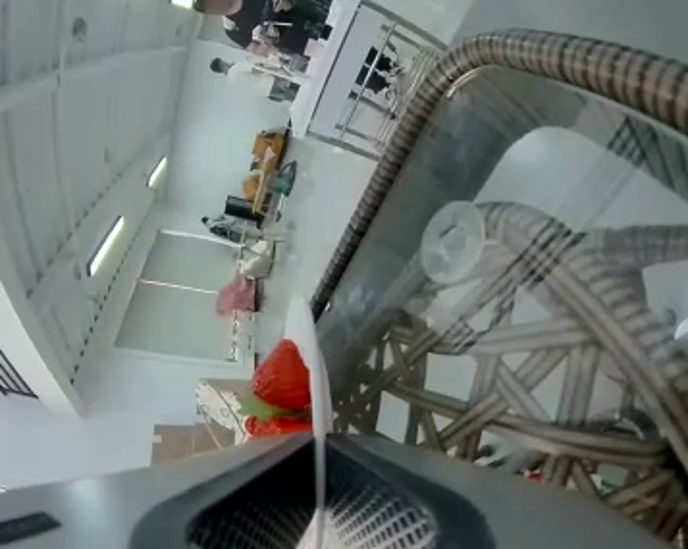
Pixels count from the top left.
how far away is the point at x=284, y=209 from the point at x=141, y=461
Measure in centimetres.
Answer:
433.5cm
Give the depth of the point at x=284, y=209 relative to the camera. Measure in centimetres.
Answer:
It's 490.6cm away.
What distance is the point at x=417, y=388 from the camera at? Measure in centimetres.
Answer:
Close to 11.5cm.
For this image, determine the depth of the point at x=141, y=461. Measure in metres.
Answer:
About 2.718m from the camera.
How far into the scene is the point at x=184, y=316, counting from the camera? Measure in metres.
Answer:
Somewhere near 4.435m.
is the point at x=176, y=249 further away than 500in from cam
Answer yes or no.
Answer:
No.
